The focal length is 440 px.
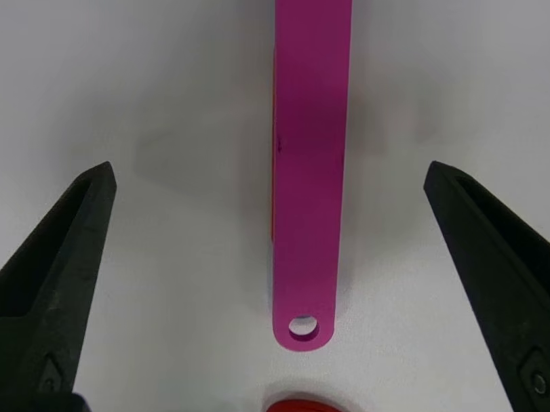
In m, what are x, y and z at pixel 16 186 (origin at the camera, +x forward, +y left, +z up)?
(0.134, 0.083, 0.006)

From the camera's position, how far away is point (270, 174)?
139mm

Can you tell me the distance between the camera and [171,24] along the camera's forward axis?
12.4 cm

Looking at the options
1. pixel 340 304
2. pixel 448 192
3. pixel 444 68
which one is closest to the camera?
pixel 448 192

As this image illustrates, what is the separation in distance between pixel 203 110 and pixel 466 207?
0.077m

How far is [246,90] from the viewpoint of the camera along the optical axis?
13.1 centimetres

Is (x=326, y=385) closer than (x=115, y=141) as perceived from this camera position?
No

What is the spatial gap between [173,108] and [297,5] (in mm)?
47

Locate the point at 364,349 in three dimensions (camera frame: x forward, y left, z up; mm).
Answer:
(160, -32, -51)

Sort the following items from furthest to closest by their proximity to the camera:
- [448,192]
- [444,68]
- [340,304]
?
[340,304] → [444,68] → [448,192]

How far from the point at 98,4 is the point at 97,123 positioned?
0.034 m

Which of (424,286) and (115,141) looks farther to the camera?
(424,286)

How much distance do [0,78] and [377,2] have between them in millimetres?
114

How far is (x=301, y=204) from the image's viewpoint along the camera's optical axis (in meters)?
0.129

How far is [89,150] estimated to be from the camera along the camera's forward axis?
0.132m

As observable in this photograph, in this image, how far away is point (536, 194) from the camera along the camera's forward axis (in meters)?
0.148

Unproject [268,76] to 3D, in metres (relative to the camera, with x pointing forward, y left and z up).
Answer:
(0.131, 0.002, 0.039)

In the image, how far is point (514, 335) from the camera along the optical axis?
9.0cm

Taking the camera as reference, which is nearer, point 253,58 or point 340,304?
point 253,58

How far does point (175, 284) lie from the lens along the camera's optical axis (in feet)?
0.485

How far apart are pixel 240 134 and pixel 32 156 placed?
6.6 centimetres

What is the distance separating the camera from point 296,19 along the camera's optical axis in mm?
113

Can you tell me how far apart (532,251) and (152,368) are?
0.126m
